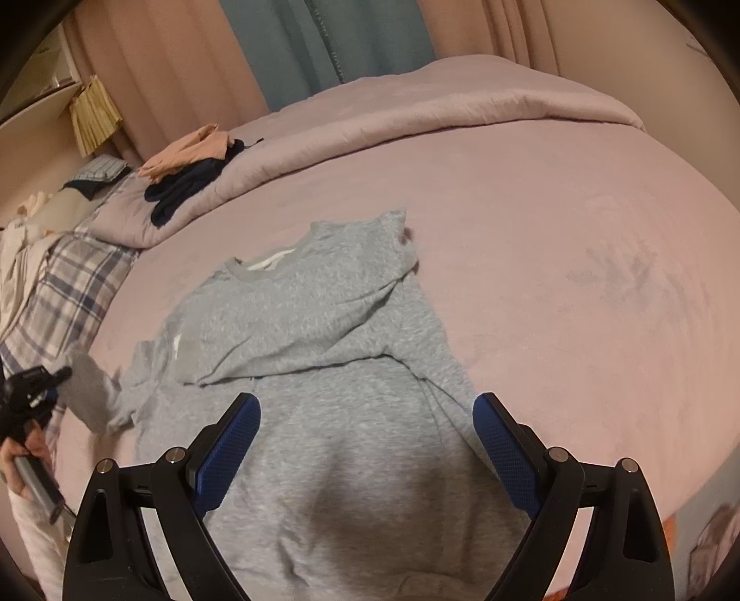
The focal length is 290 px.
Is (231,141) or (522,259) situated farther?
(231,141)

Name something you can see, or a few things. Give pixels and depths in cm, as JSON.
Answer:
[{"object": "pink bed", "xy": [554, 277], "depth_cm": 22.7}]

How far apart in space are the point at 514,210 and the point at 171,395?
1.580 ft

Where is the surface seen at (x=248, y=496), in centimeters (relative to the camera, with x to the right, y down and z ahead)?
(-10.0, 14.5, 18.5)

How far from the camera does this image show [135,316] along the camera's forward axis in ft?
1.518

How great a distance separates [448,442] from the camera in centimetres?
17.1

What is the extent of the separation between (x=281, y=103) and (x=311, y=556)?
59.31 inches

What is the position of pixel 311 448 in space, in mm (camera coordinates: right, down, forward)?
(-45, 99, 200)

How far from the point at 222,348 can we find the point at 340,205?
0.897ft

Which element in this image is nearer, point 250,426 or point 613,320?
point 250,426

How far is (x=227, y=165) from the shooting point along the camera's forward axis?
613mm

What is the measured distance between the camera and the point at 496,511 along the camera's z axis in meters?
0.133

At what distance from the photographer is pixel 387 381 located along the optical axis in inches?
8.48

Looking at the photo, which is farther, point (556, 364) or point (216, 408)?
point (216, 408)

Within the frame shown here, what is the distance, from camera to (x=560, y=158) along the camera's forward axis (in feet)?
1.144

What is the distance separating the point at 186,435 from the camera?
0.241 metres

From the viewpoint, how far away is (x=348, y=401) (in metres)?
0.216

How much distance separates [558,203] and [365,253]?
25.6 centimetres
